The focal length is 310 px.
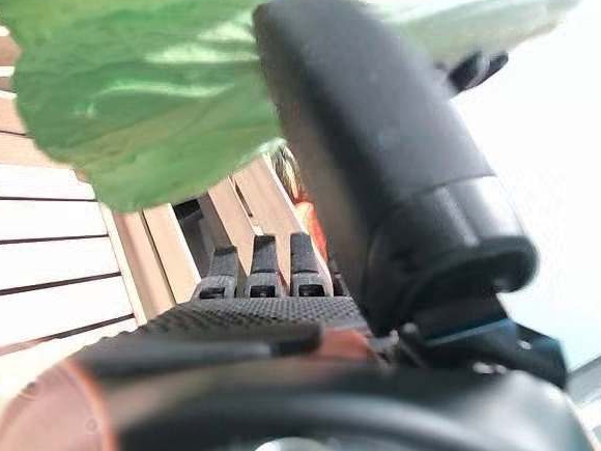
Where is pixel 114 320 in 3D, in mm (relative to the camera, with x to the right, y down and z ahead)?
(-284, 145, 484)

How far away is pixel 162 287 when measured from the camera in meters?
0.542

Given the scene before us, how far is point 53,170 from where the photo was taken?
539 millimetres

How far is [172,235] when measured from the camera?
536 mm

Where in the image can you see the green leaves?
(124, 94)

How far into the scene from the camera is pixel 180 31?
119 mm

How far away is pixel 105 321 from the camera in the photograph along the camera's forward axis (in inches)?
18.69

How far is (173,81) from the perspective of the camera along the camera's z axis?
12.2cm

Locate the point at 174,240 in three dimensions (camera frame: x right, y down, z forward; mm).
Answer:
(-213, 24, 532)

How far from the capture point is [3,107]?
40.8 cm

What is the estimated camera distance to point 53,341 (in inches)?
16.36
